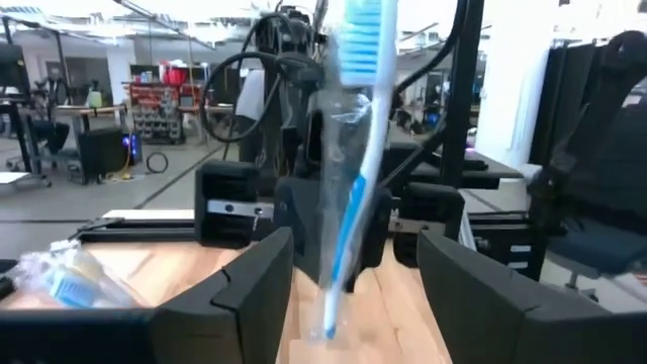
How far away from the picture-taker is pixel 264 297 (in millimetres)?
75

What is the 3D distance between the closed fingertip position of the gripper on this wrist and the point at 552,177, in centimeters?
70.5

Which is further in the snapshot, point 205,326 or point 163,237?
point 163,237

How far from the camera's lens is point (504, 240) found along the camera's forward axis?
692mm

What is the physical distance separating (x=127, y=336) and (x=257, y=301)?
3.6 cm

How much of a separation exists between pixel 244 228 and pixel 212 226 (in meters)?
0.023

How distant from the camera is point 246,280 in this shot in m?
0.069

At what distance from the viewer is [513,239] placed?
69.2 cm

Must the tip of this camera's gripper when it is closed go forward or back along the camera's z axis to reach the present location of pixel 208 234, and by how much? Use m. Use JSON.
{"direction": "forward", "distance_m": 0.133}

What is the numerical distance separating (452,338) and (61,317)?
0.268 feet

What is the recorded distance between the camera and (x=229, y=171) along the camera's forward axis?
23.8 cm

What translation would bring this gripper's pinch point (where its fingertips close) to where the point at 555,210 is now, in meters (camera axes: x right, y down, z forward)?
(0.465, 0.035, 0.563)

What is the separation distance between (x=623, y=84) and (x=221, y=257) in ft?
2.513

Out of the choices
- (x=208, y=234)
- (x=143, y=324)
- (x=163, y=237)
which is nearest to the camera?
(x=143, y=324)

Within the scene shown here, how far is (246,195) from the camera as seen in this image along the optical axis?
0.790 feet

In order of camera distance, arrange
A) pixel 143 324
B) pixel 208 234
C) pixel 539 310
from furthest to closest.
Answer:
pixel 208 234
pixel 539 310
pixel 143 324

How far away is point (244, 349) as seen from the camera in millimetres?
63

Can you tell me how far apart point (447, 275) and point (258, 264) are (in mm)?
48

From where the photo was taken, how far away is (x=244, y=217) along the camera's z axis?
24.5cm

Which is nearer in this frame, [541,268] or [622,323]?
[622,323]

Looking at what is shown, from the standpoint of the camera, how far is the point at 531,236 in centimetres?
69.3

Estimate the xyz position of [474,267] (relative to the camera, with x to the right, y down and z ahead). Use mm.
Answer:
(35, 19, 77)

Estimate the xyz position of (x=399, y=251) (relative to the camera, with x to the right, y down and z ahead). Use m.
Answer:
(0.061, 0.055, 0.270)

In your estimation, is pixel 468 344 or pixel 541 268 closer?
pixel 468 344

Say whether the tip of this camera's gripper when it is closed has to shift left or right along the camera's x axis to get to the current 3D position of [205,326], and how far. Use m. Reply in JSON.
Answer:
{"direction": "left", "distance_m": 0.028}

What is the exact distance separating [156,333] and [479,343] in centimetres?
6.7

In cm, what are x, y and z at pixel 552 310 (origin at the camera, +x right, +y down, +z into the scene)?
(4.0, 2.2, 5.7)
